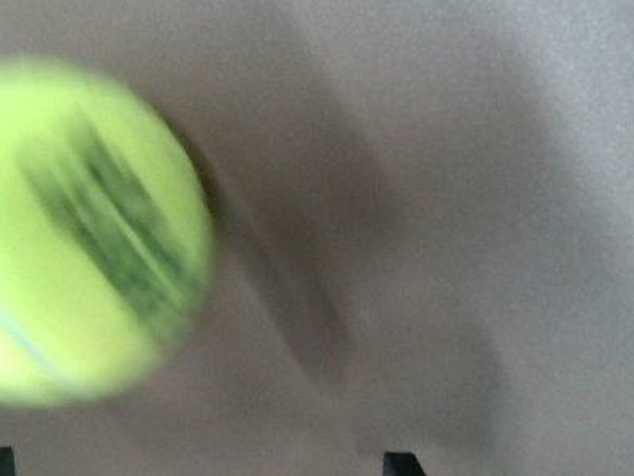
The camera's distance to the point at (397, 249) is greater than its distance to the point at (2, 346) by 39 mm.
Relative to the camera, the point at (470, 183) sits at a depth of 149 mm.
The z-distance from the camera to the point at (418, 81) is 143 mm.
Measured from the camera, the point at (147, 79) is 149 mm away.
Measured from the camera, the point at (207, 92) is 149 mm away.
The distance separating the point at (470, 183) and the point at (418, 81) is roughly 26 mm.
